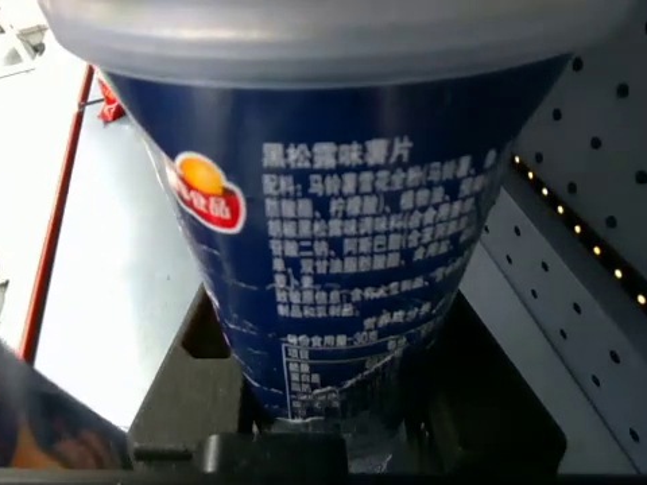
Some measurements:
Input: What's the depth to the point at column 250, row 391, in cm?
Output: 8.3
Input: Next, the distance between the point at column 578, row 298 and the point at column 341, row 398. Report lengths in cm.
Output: 18.8
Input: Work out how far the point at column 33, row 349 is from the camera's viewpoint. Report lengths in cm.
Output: 26.6
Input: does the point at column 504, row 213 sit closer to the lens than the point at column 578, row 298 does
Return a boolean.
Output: false
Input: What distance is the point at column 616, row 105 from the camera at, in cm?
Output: 18.9
